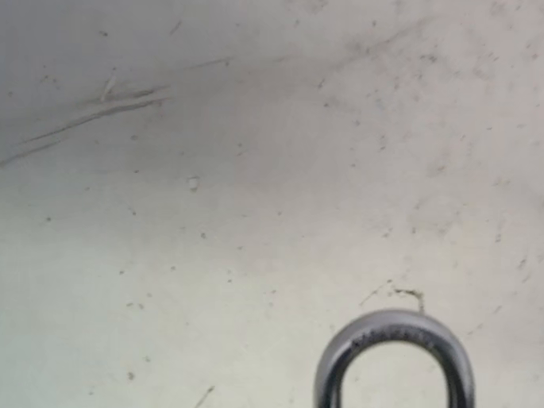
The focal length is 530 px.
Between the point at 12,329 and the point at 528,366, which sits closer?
the point at 12,329

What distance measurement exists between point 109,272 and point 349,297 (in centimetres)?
7.8

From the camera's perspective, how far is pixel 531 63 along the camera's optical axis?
0.658 ft

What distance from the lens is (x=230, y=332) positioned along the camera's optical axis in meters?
0.191

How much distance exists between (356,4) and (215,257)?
96 millimetres

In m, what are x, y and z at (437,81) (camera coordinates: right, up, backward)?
(0.063, 0.044, -0.195)

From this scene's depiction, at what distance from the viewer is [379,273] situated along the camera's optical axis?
7.74 inches

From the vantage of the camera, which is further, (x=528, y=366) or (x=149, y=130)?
(x=528, y=366)

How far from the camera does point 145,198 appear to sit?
0.604 ft

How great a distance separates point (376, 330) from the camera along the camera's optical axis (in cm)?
9.5

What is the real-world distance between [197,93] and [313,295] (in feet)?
0.247

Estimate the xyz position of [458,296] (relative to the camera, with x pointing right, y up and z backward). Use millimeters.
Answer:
(74, -34, -202)

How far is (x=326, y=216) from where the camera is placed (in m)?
0.193

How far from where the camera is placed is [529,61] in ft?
0.657

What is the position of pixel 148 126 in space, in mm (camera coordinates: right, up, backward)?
(-37, 23, -183)

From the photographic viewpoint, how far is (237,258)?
0.621 feet

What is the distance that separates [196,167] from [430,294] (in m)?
0.096

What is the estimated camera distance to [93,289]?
184 mm

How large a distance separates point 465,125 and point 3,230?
0.155 m
